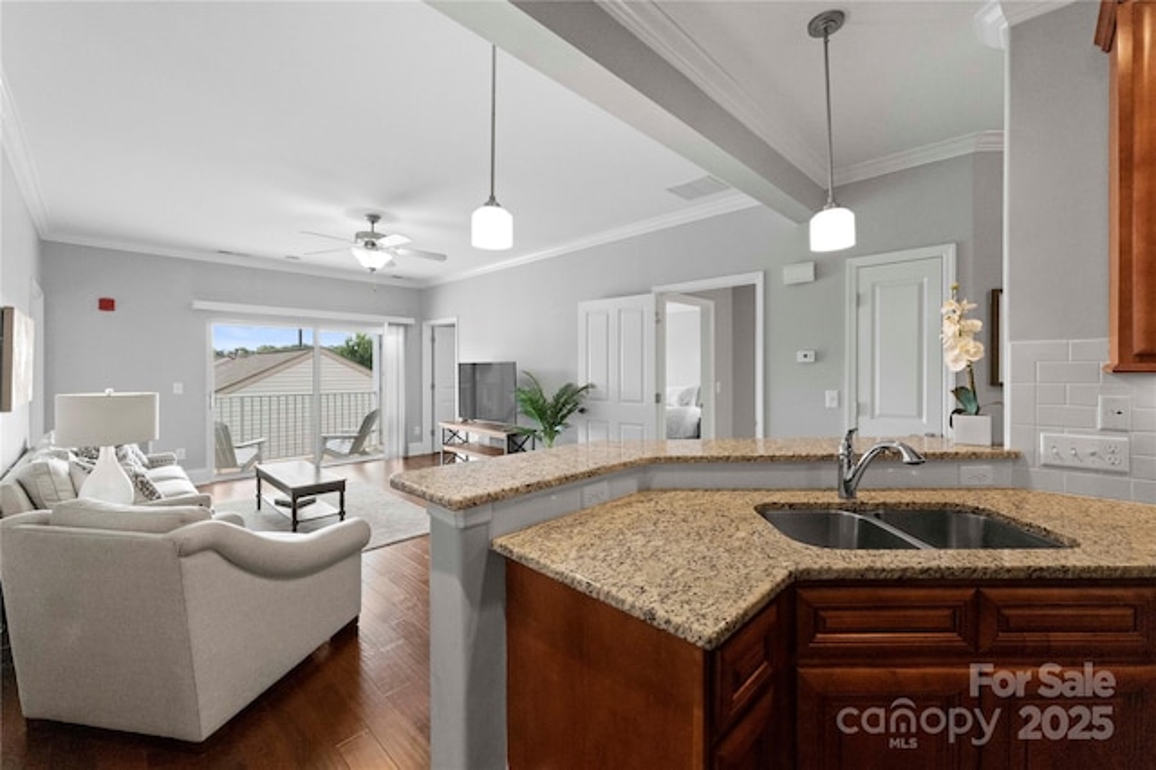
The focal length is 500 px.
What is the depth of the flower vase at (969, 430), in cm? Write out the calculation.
Edge pixels: (951, 431), (992, 430)
Physical size ≈ 15.9 cm
Size in pixels = √((992 - 951)² + (431 - 430)²) = 41 px
Distance = focal length · physical size / size in pixels = 500 · 15.9 / 41 = 193.9 cm
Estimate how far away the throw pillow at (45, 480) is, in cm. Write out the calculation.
Edge pixels: (17, 482), (67, 463)
Physical size ≈ 25.6 cm
Size in pixels = √((67 - 17)² + (482 - 463)²) = 53 px
Distance = focal length · physical size / size in pixels = 500 · 25.6 / 53 = 241.5 cm
